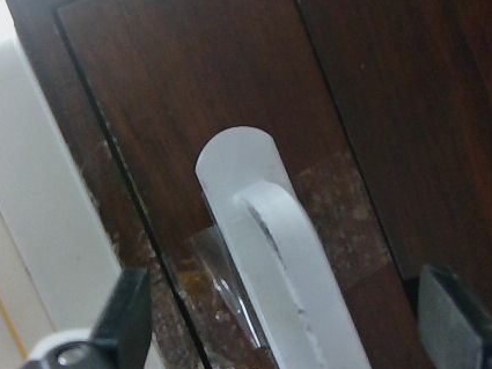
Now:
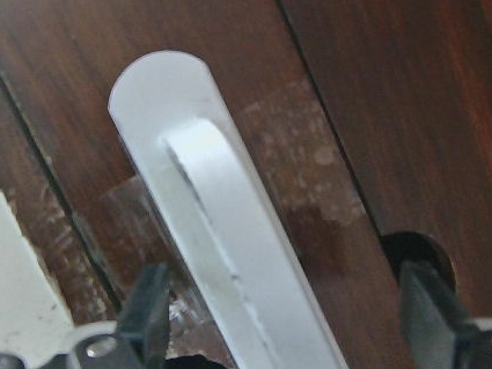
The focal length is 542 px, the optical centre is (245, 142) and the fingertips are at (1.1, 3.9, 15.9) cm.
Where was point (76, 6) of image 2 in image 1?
[174, 89]
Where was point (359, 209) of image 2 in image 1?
[386, 257]
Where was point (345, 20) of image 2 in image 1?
[380, 104]
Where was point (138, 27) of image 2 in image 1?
[220, 106]
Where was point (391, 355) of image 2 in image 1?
out of view
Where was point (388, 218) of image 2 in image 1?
[409, 264]
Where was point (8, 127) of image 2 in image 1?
[117, 184]
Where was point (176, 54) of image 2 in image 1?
[250, 130]
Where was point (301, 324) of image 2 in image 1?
[349, 349]
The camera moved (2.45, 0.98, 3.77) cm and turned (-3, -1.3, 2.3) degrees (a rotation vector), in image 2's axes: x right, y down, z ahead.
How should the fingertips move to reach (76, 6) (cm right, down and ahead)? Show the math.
Match in image 1: (174, 89)
Lens distortion: small
With the camera's turn undone = (174, 89) rotated by (3, 1.3, -2.3) degrees = (183, 63)
Parallax in x = 183 - 76 = 107 px
Pixels from centre = 183 - 245 = -62 px
Depth = (focal length * move right - pixels from centre * move ahead) / parallax = (542 * 2.45 - (-62) * 3.77) / 107 = (1327.9 - (-233.74)) / 107 = 1561.64 / 107 = 14.6 cm
Right of the camera = (x - centre x) * depth / focal length = (76 - 245) * 14.6 / 542 = -4.6 cm
Down from the camera = (y - centre y) * depth / focal length = (6 - 142) * 14.6 / 542 = -3.7 cm
From the fingertips = (right, down, depth) - fingertips = (-4.6, -3.7, 14.6) - (1.1, 3.9, 15.9) = (-5.7, -7.6, -1.3) cm
Between the fingers? no
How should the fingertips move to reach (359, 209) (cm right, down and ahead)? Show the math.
Match in image 1: (386, 257)
Lens distortion: small
With the camera's turn undone = (386, 257) rotated by (3, 1.3, -2.3) degrees = (402, 222)
Parallax in x = 402 - 359 = 43 px
Pixels from centre = 402 - 245 = 157 px
Depth = (focal length * move right - pixels from centre * move ahead) / parallax = (542 * 2.45 - 157 * 3.77) / 43 = (1327.9 - 591.89) / 43 = 736.01 / 43 = 17.1 cm
Right of the camera = (x - centre x) * depth / focal length = (359 - 245) * 17.1 / 542 = 3.6 cm
Down from the camera = (y - centre y) * depth / focal length = (209 - 142) * 17.1 / 542 = 2.1 cm
From the fingertips = (right, down, depth) - fingertips = (3.6, 2.1, 17.1) - (1.1, 3.9, 15.9) = (2.5, -1.8, 1.2) cm
Between the fingers? no
